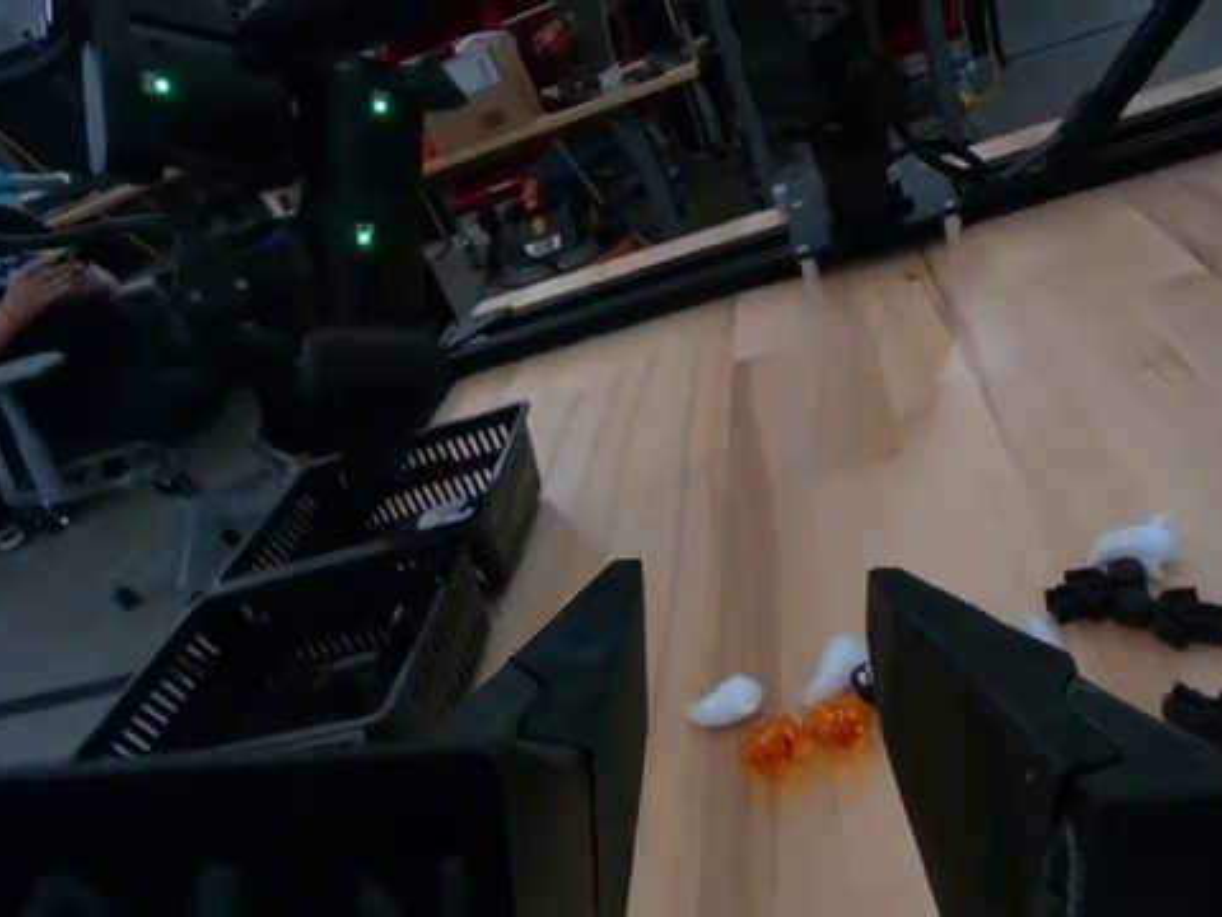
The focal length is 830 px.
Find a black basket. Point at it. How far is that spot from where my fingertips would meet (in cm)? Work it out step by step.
Where the fingertips would meet: pixel (803, 611), depth ≈ 11.0 cm
Black basket: pixel (322, 658), depth ≈ 40.8 cm
Forward = object depth - fingertip depth = 40.8 - 11.0 = 29.8 cm
Right of the fingertips ≈ -21.1 cm
Down from the fingertips ≈ 7.6 cm
Straight-line distance = √(forward² + right² + down²) = √(29.8² + (-21.1)² + 7.6²) = 37.3 cm
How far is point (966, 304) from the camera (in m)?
0.495
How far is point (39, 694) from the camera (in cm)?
215.7
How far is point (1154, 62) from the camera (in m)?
0.533
